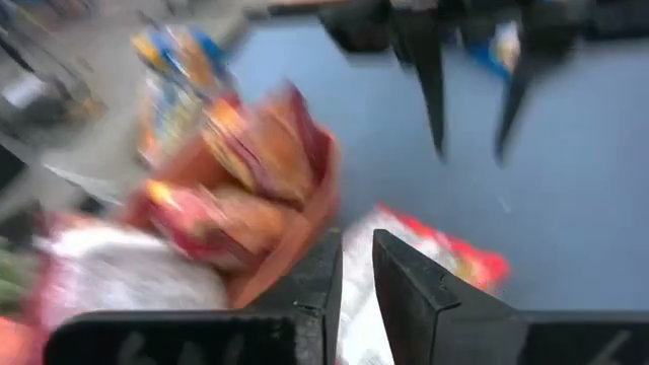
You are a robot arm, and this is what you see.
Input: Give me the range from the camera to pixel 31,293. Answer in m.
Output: 0.191 meters
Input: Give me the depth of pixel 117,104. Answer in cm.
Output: 241.0 centimeters
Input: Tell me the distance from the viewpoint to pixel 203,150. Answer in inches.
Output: 12.7 inches
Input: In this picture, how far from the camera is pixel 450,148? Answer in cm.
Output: 34.9 centimeters
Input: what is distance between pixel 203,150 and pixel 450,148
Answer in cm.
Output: 25.4 centimeters
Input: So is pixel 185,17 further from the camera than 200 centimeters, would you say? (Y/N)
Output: Y
